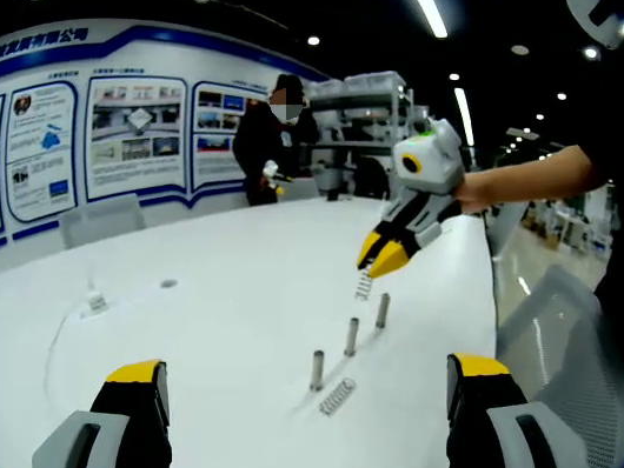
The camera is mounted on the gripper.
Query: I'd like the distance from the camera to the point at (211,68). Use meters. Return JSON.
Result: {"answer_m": 1.943}
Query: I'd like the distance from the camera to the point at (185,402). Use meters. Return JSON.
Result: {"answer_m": 0.205}
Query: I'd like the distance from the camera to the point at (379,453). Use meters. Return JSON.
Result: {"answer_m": 0.163}
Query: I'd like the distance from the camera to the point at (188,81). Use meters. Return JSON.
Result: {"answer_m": 1.810}
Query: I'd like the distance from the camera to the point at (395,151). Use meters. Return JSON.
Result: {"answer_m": 0.280}
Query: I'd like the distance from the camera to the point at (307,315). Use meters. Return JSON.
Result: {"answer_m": 0.401}
